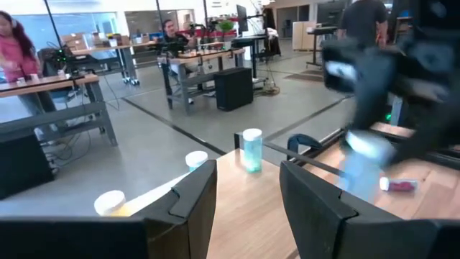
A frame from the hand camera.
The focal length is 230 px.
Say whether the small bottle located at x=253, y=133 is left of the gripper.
Nope
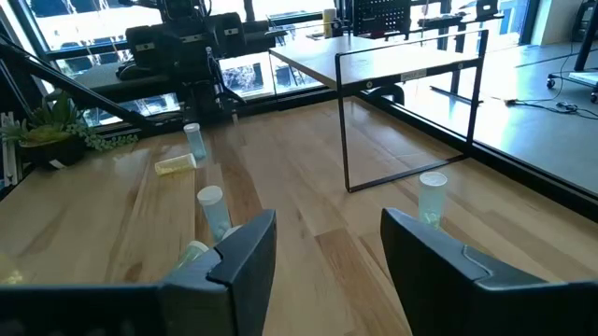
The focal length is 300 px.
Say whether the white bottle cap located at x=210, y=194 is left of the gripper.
Yep
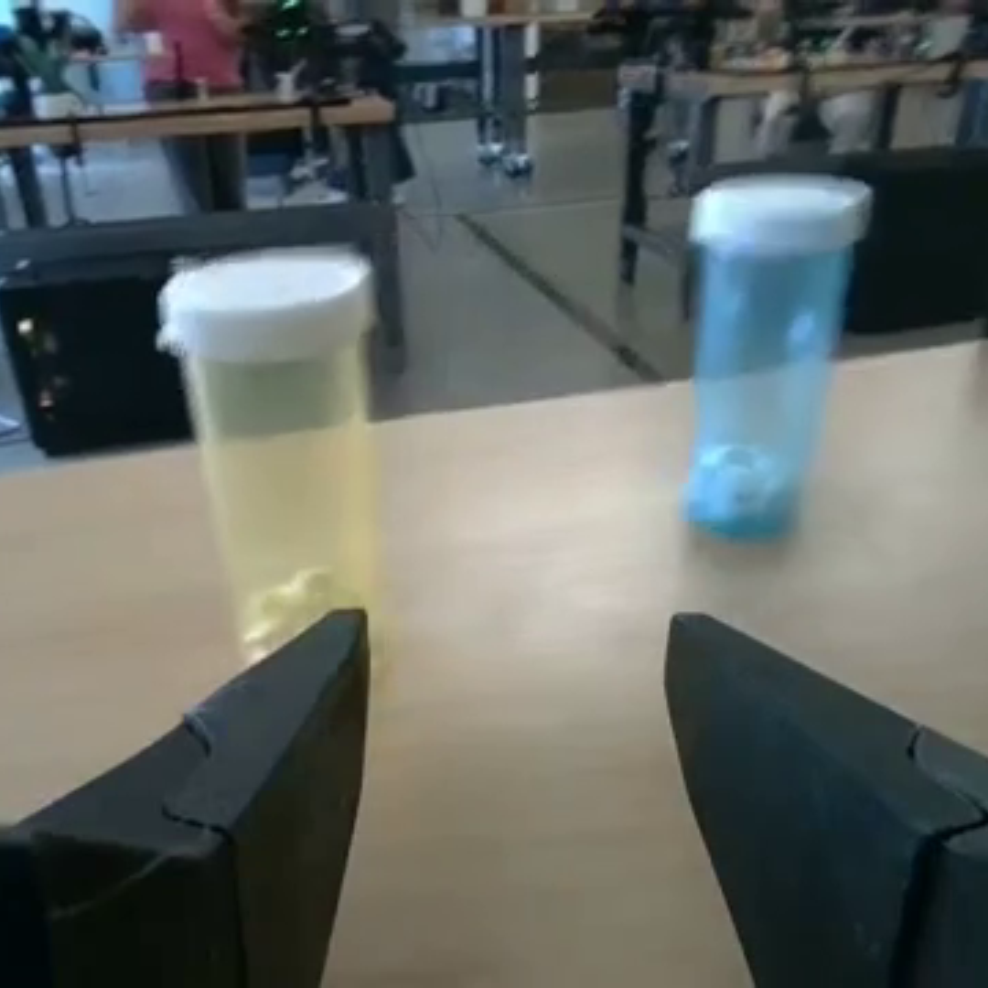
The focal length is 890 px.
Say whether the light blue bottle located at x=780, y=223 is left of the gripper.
Nope
